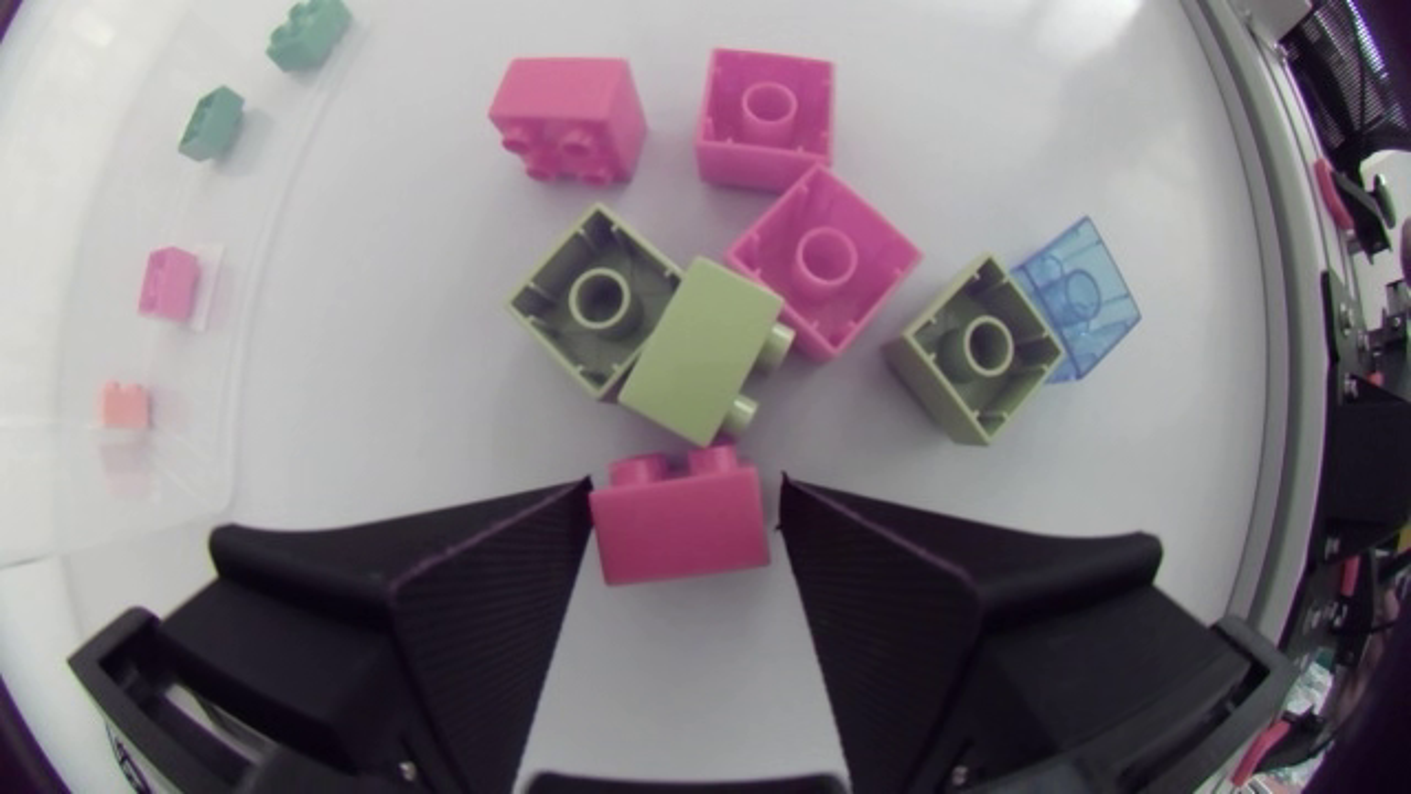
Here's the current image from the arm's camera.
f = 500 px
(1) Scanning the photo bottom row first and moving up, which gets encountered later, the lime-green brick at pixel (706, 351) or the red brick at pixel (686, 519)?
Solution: the lime-green brick
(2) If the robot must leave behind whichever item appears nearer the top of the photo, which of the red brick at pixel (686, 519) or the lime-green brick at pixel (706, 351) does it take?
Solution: the red brick
